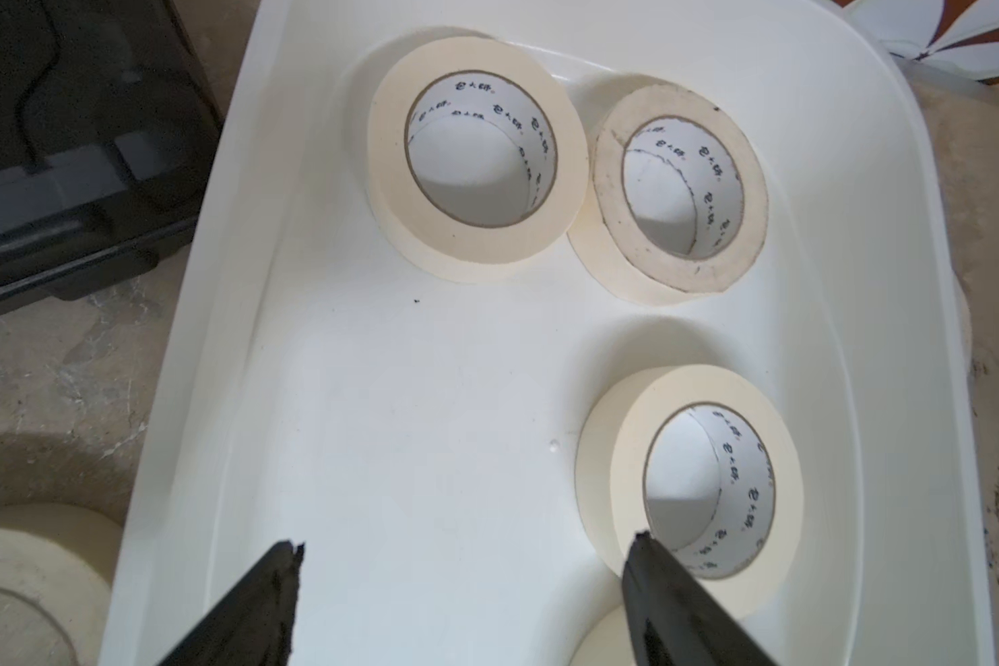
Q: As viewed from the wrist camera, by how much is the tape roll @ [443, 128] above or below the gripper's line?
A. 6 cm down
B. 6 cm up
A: B. 6 cm up
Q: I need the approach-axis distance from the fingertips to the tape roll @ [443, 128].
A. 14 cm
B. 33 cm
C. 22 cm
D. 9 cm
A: C. 22 cm
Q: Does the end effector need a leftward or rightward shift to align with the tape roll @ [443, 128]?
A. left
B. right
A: A. left
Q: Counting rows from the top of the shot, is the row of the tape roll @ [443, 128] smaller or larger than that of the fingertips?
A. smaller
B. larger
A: A. smaller
